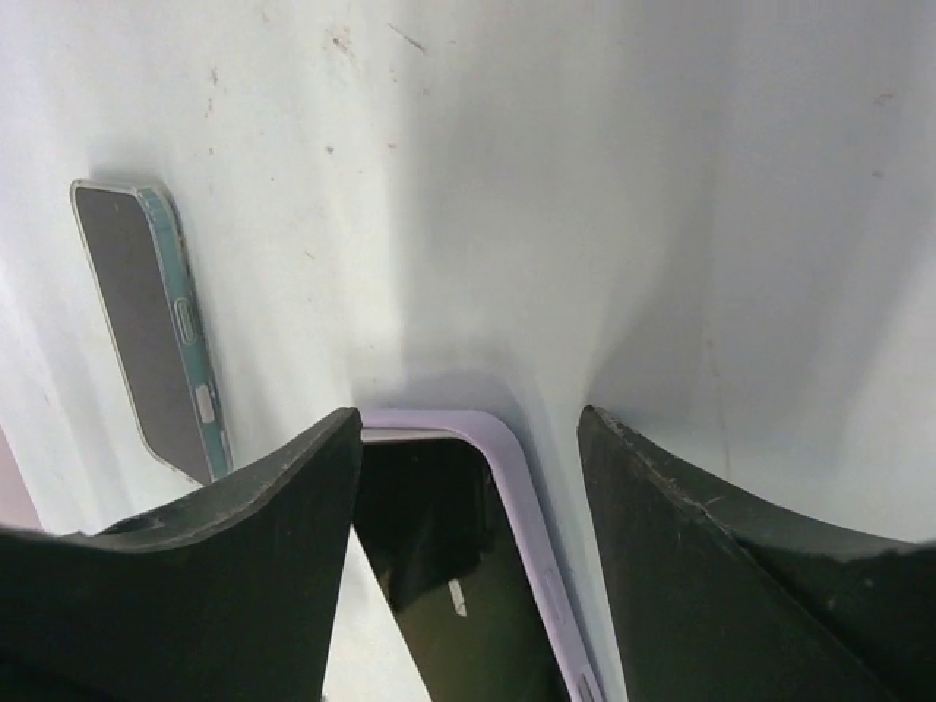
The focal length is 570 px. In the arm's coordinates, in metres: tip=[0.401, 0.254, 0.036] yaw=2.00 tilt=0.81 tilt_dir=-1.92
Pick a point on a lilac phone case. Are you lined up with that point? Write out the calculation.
Lilac phone case: at (483, 430)
Spot straight below the gripper: (511, 394)
Error right in the image ≈ -0.002 m
Error up in the image ≈ -0.008 m
Image right, in the arm's axes = (cos(yaw), sin(yaw)) = (cos(2.00), sin(2.00)) = (-0.416, 0.909)
Image up, in the arm's axes = (-sin(yaw), cos(yaw)) = (-0.909, -0.416)
Move = error right × image right + error up × image up = -0.002 × (-0.416, 0.909) + (-0.008) × (-0.909, -0.416) = (0.008, 0.002) m
Target = tip + move = (0.401, 0.254) + (0.008, 0.002) = (0.409, 0.256) m
Distance to move = √(0.008² + 0.002²) = 0.008 m
Lined up (within 0.02 m)? 0.008 < 0.02, so yes
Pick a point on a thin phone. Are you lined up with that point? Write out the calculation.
Thin phone: at (127, 223)
Spot straight below the gripper: (511, 394)
Error right in the image ≈ -0.184 m
Error up in the image ≈ 0.038 m
Image right, in the arm's axes = (cos(yaw), sin(yaw)) = (cos(2.00), sin(2.00)) = (-0.416, 0.909)
Image up, in the arm's axes = (-sin(yaw), cos(yaw)) = (-0.909, -0.416)
Move = error right × image right + error up × image up = -0.184 × (-0.416, 0.909) + 0.038 × (-0.909, -0.416) = (0.042, -0.183) m
Target = tip + move = (0.401, 0.254) + (0.042, -0.183) = (0.443, 0.071) m
Distance to move = √(0.042² + (-0.183)²) = 0.188 m
Lined up (within 0.02 m)? 0.188 ≥ 0.02, so no
